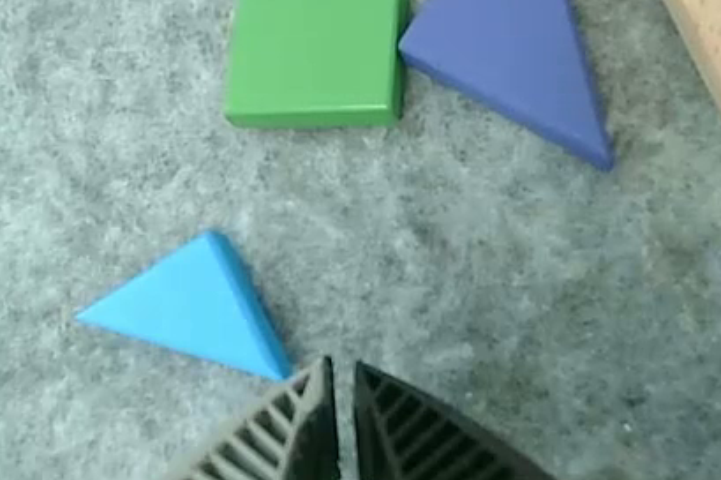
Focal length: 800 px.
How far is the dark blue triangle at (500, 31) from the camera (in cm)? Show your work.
Actual size ~ 3.3 cm
Edges: (404, 60), (571, 10)
Apparent size = sqrt((571 - 404)**2 + (60 - 10)**2) = 174 px
Distance from the camera = focal length * actual size / apparent size = 800 * 3.3 / 174 = 15.2 cm
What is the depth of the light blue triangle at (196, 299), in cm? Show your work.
Actual size ~ 2.3 cm
Edges: (182, 351), (217, 231)
Apparent size = sqrt((217 - 182)**2 + (351 - 231)**2) = 125 px
Distance from the camera = focal length * actual size / apparent size = 800 * 2.3 / 125 = 14.7 cm
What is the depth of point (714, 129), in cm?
14.5
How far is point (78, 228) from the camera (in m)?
0.167
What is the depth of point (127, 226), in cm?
16.5
